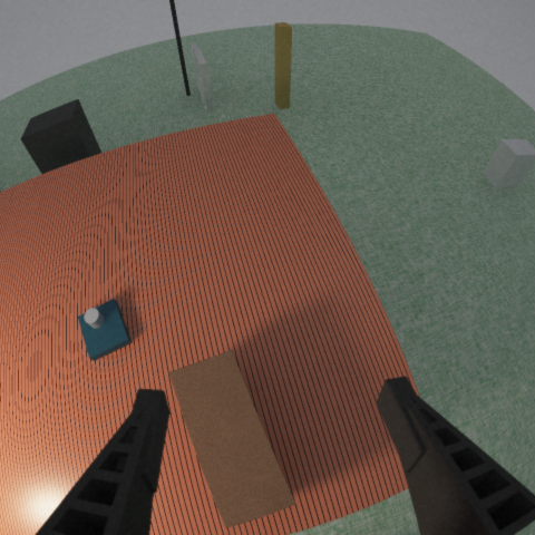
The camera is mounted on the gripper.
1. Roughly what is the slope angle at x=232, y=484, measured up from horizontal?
0°
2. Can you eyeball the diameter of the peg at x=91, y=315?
1.2 inches
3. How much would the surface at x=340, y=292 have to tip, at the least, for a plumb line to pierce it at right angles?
0°
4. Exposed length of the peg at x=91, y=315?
0.9 inches
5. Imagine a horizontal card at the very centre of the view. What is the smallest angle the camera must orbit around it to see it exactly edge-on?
59°
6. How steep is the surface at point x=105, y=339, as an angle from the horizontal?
0°
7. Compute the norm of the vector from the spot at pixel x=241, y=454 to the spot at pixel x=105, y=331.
12.6 inches
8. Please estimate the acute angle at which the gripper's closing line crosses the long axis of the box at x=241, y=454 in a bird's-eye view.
70°
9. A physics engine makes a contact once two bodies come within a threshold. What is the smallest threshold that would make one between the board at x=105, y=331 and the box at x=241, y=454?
4.7 inches
